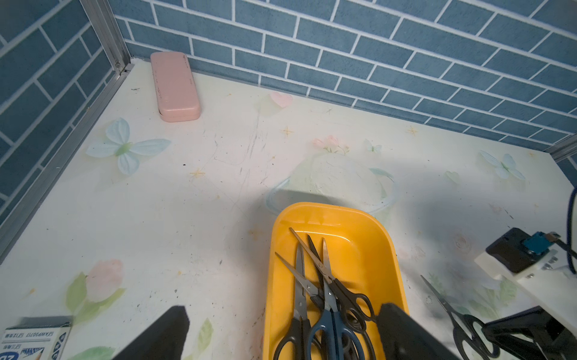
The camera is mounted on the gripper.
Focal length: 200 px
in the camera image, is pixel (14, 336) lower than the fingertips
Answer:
Yes.
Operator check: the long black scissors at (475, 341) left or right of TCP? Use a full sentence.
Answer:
With the gripper as reference, the long black scissors at (475, 341) sit to the right.
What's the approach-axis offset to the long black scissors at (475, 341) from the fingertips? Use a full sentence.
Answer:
For the fingertips to be even with the long black scissors at (475, 341), the arm must advance 0.078 m.
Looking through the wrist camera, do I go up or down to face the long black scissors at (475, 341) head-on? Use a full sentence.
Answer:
Pointing the TCP at the long black scissors at (475, 341) means moving it in the image down.
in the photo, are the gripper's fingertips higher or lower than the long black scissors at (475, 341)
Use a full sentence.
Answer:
In the photo, the gripper's fingertips appear higher than the long black scissors at (475, 341).
